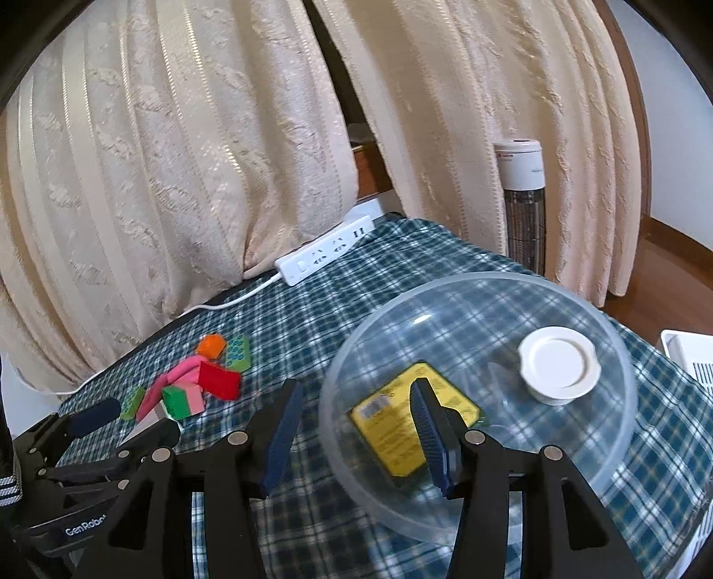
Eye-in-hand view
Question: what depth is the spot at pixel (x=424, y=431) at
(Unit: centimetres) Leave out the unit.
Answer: 9.2

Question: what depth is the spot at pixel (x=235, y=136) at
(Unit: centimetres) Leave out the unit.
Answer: 37.7

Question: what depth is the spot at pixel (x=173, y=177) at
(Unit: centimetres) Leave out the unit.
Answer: 31.6

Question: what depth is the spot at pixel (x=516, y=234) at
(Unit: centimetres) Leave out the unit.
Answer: 51.3

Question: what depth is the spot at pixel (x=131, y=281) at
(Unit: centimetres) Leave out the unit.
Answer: 42.9

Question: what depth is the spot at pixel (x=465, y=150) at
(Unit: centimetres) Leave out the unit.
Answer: 39.5

